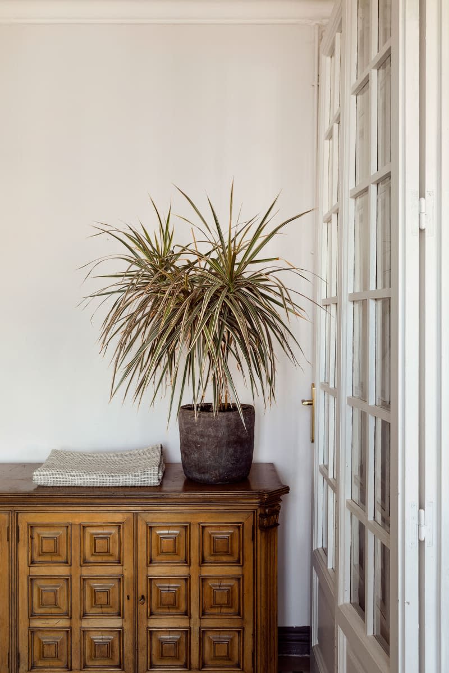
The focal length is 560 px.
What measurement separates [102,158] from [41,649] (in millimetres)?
2011

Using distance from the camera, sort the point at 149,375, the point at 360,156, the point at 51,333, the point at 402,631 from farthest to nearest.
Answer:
the point at 51,333 → the point at 149,375 → the point at 360,156 → the point at 402,631

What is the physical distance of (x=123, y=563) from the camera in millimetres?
2020

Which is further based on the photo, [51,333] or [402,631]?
[51,333]

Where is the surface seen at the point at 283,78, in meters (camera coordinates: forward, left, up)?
(2.52, -0.27, 1.17)

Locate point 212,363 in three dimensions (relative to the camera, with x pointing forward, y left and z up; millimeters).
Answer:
(1977, 43, -97)

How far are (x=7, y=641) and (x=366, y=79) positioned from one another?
2253 mm

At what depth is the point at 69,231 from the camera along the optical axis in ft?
8.28

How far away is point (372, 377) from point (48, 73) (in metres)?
2.03

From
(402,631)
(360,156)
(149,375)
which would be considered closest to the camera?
(402,631)

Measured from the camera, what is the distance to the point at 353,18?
1.82 meters

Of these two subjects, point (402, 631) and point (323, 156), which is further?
point (323, 156)

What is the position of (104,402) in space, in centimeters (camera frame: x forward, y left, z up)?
(251, 54, -30)

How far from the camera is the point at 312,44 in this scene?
2506 mm

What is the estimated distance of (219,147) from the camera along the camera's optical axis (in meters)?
2.52

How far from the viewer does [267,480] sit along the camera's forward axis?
216cm

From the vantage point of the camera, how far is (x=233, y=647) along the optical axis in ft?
6.63

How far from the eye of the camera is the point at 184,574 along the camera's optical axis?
202 cm

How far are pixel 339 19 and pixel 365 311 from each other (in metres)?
1.14

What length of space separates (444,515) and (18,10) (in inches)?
105

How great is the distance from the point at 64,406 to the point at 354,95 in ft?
5.70

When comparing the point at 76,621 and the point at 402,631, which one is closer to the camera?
the point at 402,631

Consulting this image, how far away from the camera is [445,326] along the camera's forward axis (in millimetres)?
1232
